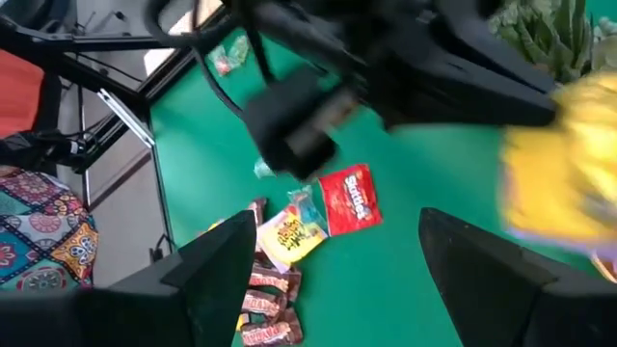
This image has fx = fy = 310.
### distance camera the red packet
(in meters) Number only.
0.416

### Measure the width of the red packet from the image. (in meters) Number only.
0.070

